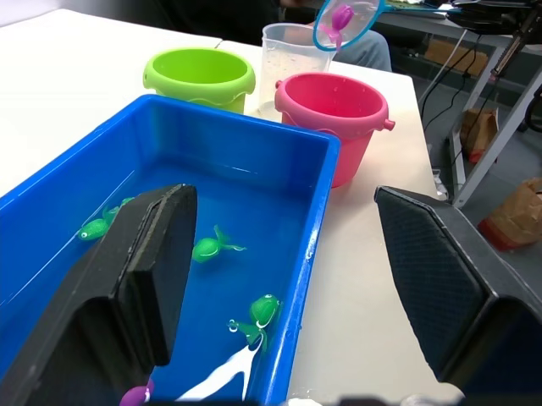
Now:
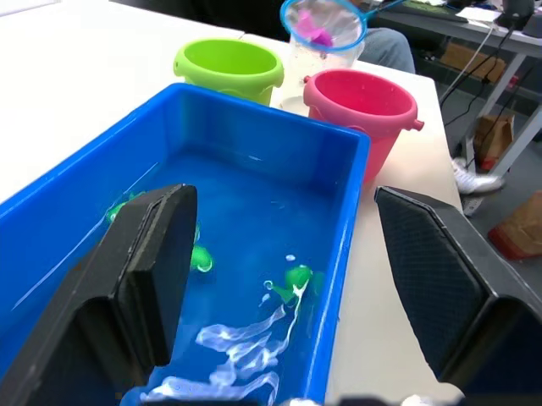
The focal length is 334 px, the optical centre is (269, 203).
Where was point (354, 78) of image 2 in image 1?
[325, 81]
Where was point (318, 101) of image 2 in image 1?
[288, 106]
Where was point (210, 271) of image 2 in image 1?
hidden
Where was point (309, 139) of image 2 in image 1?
[281, 144]
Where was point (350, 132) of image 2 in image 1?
[320, 135]
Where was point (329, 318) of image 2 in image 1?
[291, 327]
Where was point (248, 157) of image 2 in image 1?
[222, 165]
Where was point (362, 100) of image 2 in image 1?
[335, 102]
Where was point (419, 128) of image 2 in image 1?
[391, 128]
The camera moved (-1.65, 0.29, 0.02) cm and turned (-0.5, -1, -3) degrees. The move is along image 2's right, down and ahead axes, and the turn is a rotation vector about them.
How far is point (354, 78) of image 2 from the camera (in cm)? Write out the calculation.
Same point in image 1: (325, 81)
Lens distortion: small
Corrected for the turn = (325, 81) rotated by (0.5, 1, 3) degrees = (338, 81)
Parallax in x = 338 - 354 = -16 px
Pixels from centre = 338 - 269 = 69 px
Depth = (focal length * move right - pixels from centre * move ahead) / parallax = (334 * (-1.65) - 69 * 0.02) / (-16) = (-551.1 - 1.38) / (-16) = -552.48 / (-16) = 34.5 cm
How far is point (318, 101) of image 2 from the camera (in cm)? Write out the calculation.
Same point in image 1: (288, 106)
Lens distortion: small
Corrected for the turn = (288, 106) rotated by (0.5, 1, 3) degrees = (299, 104)
Parallax in x = 299 - 318 = -19 px
Pixels from centre = 299 - 269 = 30 px
Depth = (focal length * move right - pixels from centre * move ahead) / parallax = (334 * (-1.65) - 30 * 0.02) / (-19) = (-551.1 - 0.6) / (-19) = -551.7 / (-19) = 29.0 cm
